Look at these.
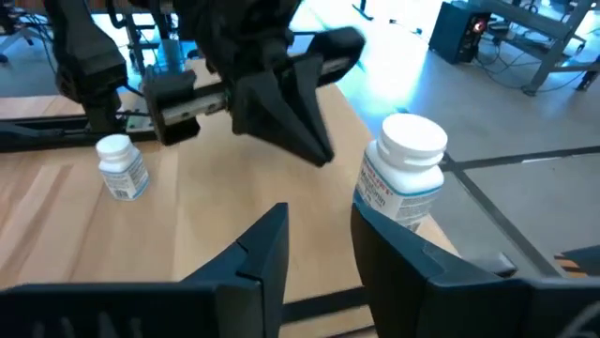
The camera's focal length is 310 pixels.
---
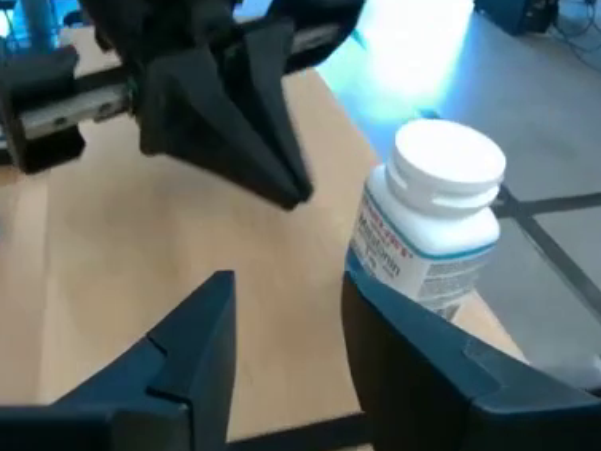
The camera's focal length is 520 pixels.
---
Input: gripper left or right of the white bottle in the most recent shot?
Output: Left
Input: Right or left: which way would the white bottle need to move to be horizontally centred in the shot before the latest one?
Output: Left
